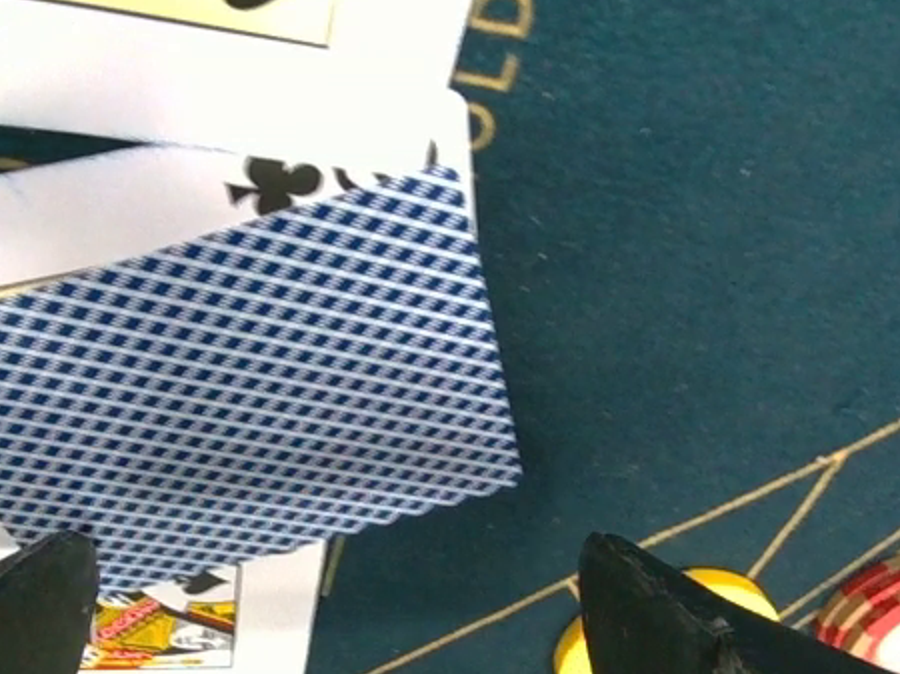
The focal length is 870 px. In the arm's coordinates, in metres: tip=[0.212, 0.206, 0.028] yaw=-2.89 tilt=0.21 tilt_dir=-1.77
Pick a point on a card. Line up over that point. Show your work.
Card: at (279, 61)
Where the gripper would land: (328, 516)
Error right in the picture ≈ -0.004 m
Error up in the picture ≈ 0.078 m
Picture right, in the arm's axes = (cos(yaw), sin(yaw)) = (cos(-2.89), sin(-2.89)) = (-0.969, -0.249)
Picture up, in the arm's axes = (-sin(yaw), cos(yaw)) = (0.249, -0.969)
Move = error right × picture right + error up × picture up = -0.004 × (-0.969, -0.249) + 0.078 × (0.249, -0.969) = (0.023, -0.075) m
Target = tip + move = (0.212, 0.206) + (0.023, -0.075) = (0.235, 0.131) m
Distance to move = √(0.023² + (-0.075)²) = 0.078 m
Lined up before the move (within 0.02 m)? 0.078 ≥ 0.02, so no
